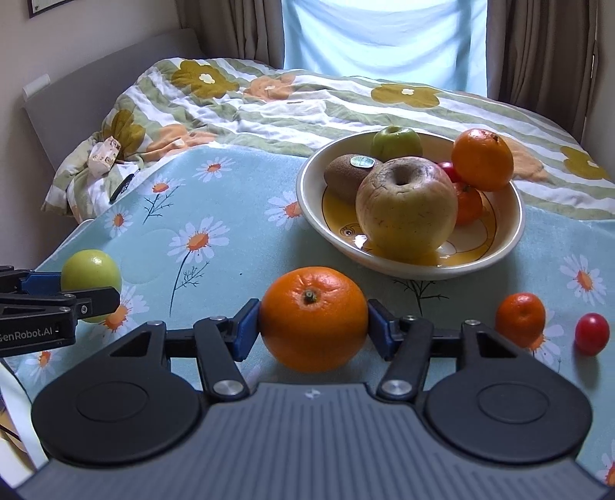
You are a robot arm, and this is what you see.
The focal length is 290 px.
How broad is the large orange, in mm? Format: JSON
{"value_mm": 48}

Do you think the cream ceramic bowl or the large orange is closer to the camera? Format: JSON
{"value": "large orange"}

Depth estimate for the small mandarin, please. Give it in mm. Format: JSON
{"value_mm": 135}

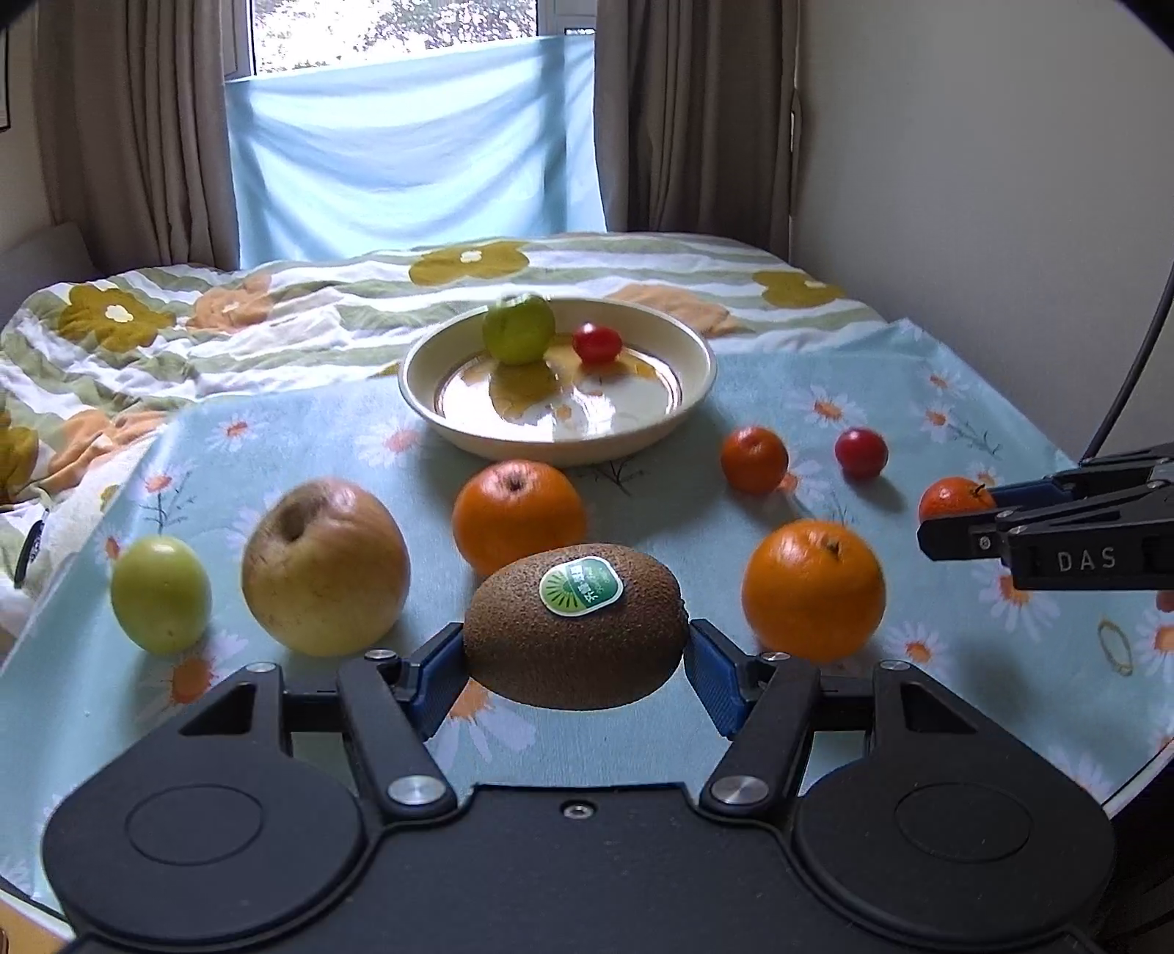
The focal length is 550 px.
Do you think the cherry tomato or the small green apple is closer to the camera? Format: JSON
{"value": "small green apple"}

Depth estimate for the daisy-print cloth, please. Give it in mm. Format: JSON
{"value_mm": 384}

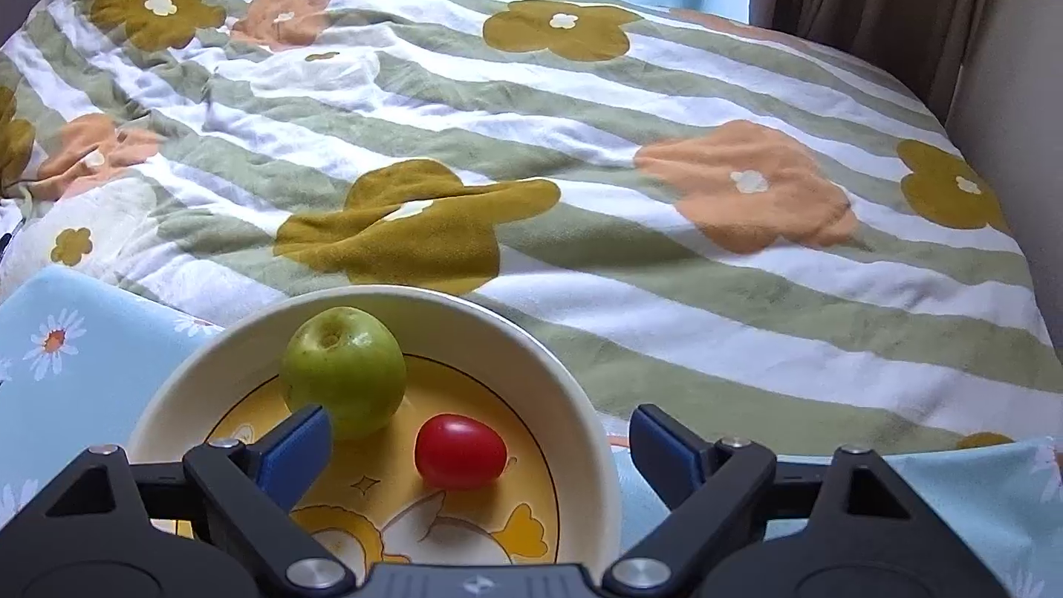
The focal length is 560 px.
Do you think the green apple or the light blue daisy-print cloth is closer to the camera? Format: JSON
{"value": "green apple"}

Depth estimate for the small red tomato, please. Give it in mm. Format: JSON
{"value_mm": 202}

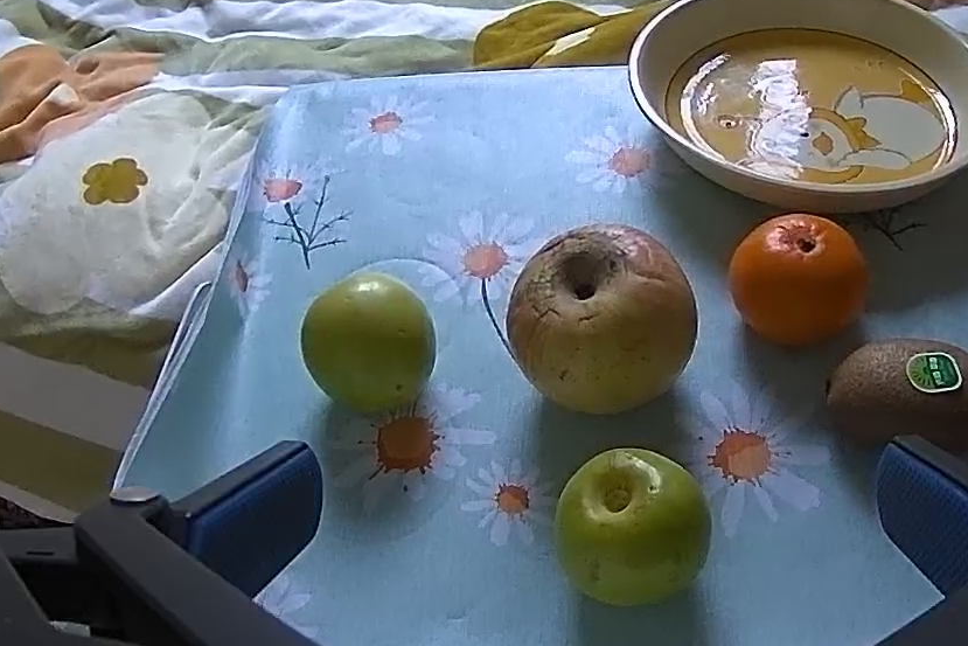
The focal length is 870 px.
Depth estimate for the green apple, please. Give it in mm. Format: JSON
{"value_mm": 259}

